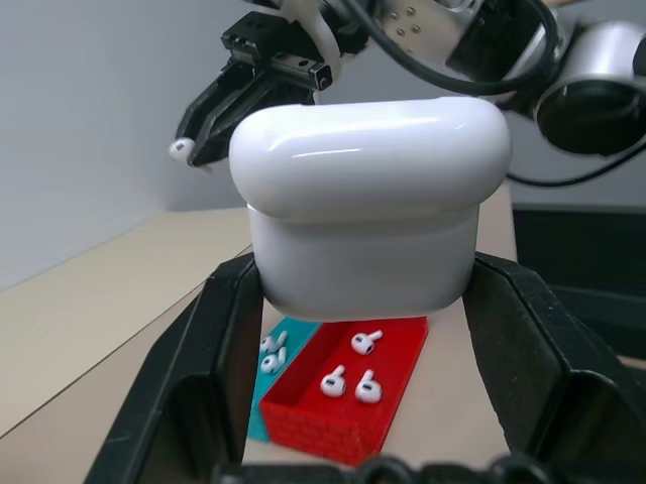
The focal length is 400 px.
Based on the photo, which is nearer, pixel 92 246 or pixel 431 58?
pixel 431 58

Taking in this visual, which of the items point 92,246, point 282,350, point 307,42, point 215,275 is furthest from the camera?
point 92,246

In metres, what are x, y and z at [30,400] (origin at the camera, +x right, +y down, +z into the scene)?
(-0.260, 0.140, 0.350)

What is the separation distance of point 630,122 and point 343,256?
0.263m

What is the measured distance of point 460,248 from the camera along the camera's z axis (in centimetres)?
8.4

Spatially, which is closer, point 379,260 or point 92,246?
point 379,260

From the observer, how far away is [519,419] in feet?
0.223

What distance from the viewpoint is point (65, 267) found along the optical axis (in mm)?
709

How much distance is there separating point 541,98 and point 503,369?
0.253m

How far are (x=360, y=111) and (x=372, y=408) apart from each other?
238 millimetres

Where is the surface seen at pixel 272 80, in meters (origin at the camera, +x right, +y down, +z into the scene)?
(-0.028, -0.090, 0.217)

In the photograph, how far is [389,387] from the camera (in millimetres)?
283

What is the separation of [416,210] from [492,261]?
1.02 inches

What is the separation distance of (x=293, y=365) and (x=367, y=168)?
9.51 inches

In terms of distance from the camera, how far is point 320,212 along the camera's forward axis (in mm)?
73

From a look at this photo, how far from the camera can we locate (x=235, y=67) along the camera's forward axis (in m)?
0.217

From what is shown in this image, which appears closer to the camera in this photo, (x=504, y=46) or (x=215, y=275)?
(x=215, y=275)

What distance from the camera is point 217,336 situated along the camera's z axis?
64 millimetres

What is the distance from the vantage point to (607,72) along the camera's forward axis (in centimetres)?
24.2

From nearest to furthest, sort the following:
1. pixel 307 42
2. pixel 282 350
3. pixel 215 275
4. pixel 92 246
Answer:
pixel 215 275
pixel 307 42
pixel 282 350
pixel 92 246

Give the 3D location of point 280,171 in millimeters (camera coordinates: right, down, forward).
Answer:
(-7, -13, 69)

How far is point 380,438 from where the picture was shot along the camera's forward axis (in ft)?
0.788
